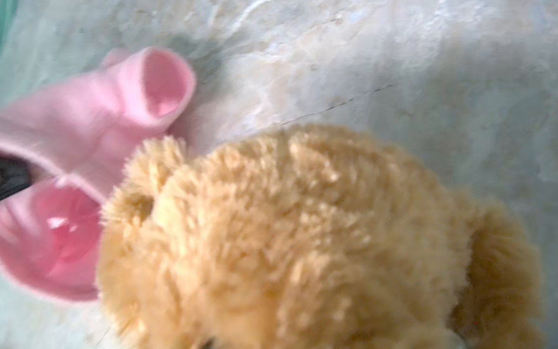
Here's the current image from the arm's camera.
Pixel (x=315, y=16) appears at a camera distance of 8.3 inches.
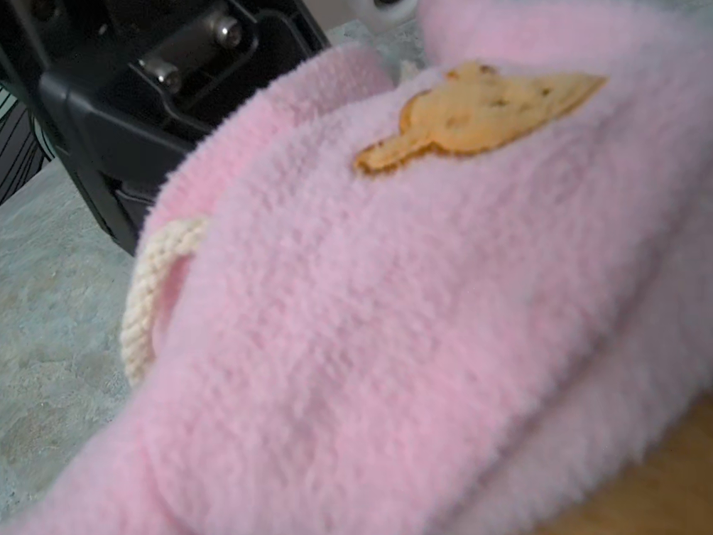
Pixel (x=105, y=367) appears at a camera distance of 12.7 inches.
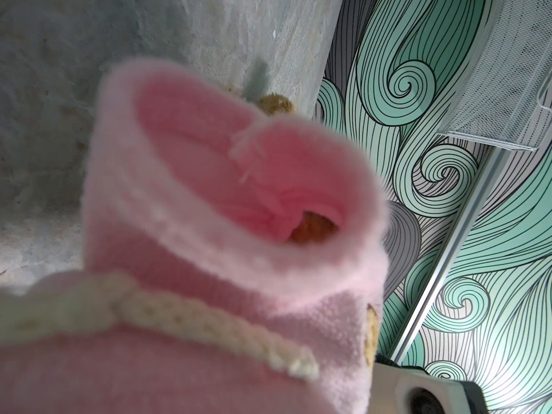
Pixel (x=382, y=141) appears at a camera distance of 25.5 inches.
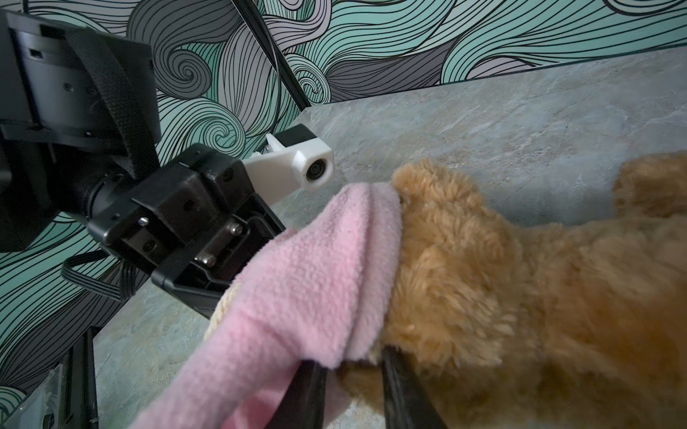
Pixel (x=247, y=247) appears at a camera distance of 5.6 inches.
